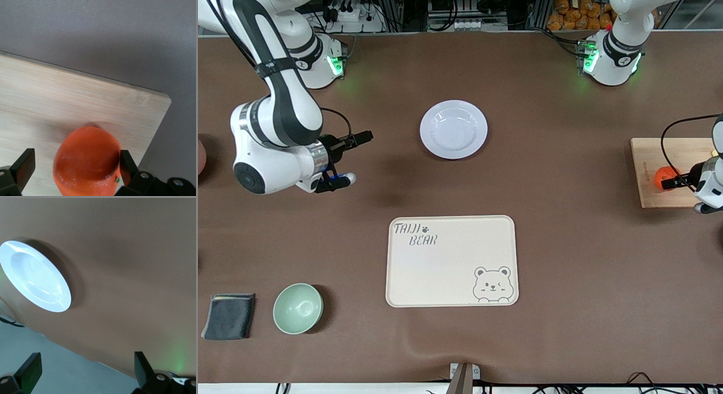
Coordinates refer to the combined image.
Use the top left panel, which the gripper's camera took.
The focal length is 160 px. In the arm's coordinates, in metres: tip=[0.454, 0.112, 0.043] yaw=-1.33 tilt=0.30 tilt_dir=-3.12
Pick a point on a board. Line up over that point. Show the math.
Board: at (37, 102)
Going straight down, the gripper lands at: (77, 159)
Offset right in the picture ≈ -0.048 m
Offset up in the picture ≈ 0.050 m
Picture right, in the arm's axes = (cos(yaw), sin(yaw)) = (cos(-1.33), sin(-1.33)) = (0.238, -0.971)
Picture up, in the arm's axes = (-sin(yaw), cos(yaw)) = (0.971, 0.238)
Move = offset right × picture right + offset up × picture up = -0.048 × (0.238, -0.971) + 0.050 × (0.971, 0.238) = (0.037, 0.059) m
Goal = tip + move = (0.454, 0.112) + (0.037, 0.059) = (0.491, 0.171) m
Length of the move = √(0.037² + 0.059²) = 0.070 m
Lined up before moving (within 0.02 m)? 0.070 ≥ 0.02, so no
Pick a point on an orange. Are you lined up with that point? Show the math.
Orange: at (87, 161)
Going straight down, the gripper lands at: (77, 159)
Offset right in the picture ≈ 0.012 m
Offset up in the picture ≈ 0.020 m
Picture right, in the arm's axes = (cos(yaw), sin(yaw)) = (cos(-1.33), sin(-1.33)) = (0.238, -0.971)
Picture up, in the arm's axes = (-sin(yaw), cos(yaw)) = (0.971, 0.238)
Move = offset right × picture right + offset up × picture up = 0.012 × (0.238, -0.971) + 0.020 × (0.971, 0.238) = (0.022, -0.007) m
Goal = tip + move = (0.454, 0.112) + (0.022, -0.007) = (0.476, 0.105) m
Length of the move = √(0.022² + (-0.007)²) = 0.023 m
Lined up (within 0.02 m)? 0.023 ≥ 0.02, so no
